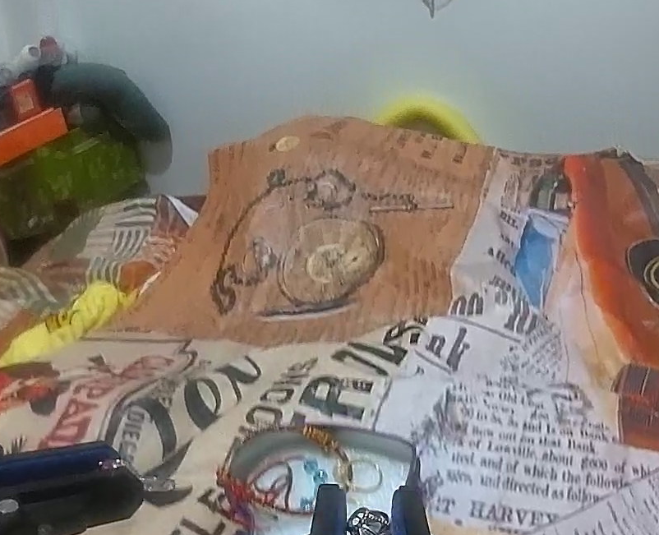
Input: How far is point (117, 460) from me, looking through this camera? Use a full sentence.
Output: Seen from the camera, point (117, 460) lies at a depth of 0.153 m.
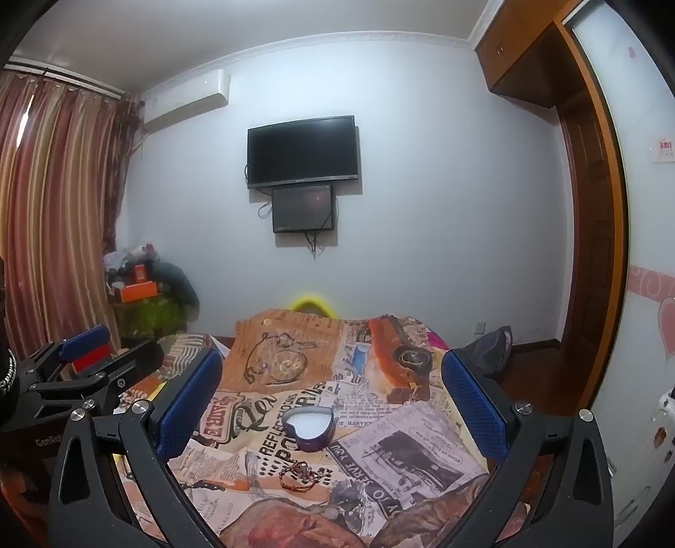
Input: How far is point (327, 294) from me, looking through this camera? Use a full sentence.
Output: Seen from the camera, point (327, 294) lies at a depth of 1.734 m.
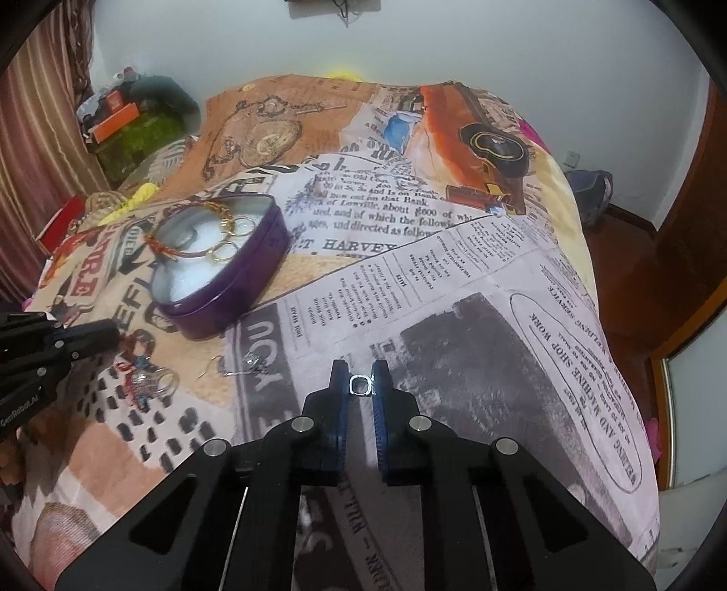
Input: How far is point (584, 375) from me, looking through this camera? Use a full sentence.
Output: Seen from the camera, point (584, 375) lies at a depth of 0.103 m.
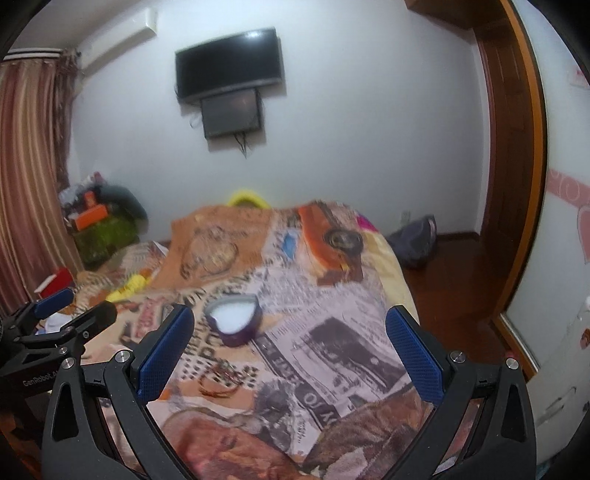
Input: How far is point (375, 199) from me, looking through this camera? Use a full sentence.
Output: Seen from the camera, point (375, 199) lies at a depth of 1.585 m.
